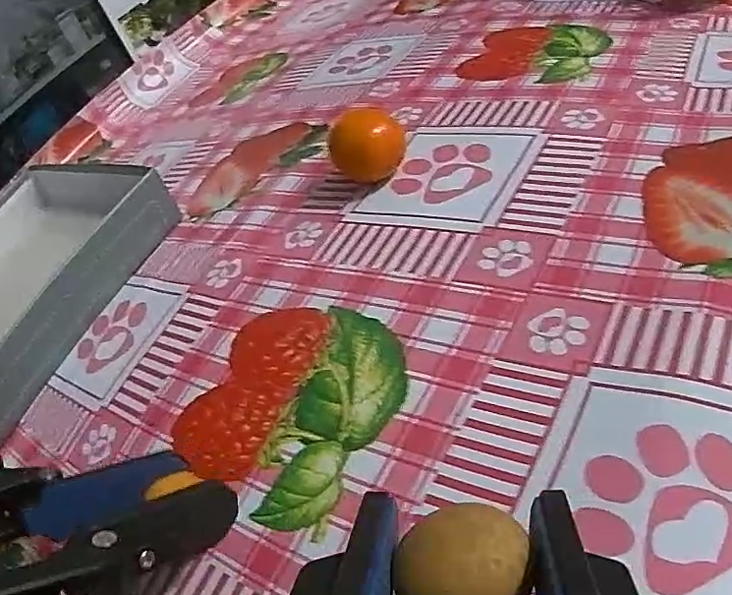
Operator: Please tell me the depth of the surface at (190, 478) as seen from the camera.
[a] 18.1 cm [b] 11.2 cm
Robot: a
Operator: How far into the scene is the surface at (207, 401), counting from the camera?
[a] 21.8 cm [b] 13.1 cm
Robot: a
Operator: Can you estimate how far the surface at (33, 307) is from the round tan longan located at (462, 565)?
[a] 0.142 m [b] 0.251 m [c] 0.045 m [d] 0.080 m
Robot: b
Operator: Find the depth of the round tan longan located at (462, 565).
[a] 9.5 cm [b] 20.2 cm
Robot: a
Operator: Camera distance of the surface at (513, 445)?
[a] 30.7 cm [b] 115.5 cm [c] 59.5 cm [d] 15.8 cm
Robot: d
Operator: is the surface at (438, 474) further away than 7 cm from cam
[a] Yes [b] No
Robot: a
